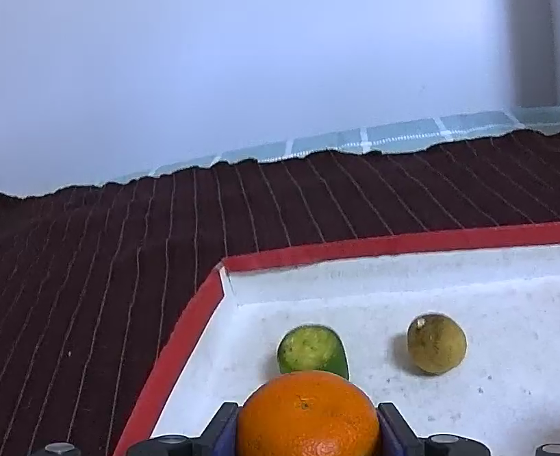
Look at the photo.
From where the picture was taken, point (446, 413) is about 8 inches away.
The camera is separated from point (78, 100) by 37 inches.
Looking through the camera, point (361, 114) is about 34 inches away.
